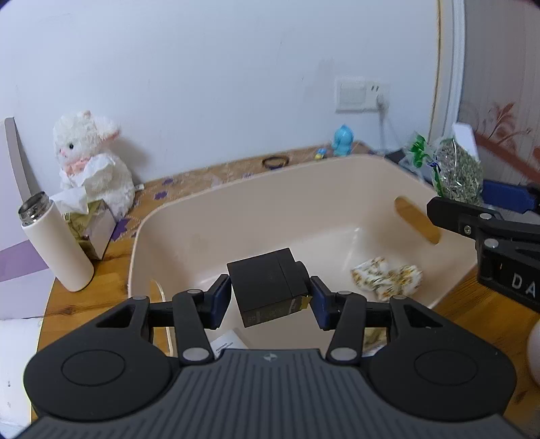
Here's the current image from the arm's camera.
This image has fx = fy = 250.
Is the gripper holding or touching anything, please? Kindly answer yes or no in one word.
Yes
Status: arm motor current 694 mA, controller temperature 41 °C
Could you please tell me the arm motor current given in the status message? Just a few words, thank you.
694 mA
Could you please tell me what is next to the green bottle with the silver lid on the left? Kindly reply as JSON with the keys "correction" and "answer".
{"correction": "The bottle with the silver lid is white, not green.", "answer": "a fluffy white soft toy"}
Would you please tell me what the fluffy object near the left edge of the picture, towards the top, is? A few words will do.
A white soft toy
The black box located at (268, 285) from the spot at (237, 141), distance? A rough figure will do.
19 in
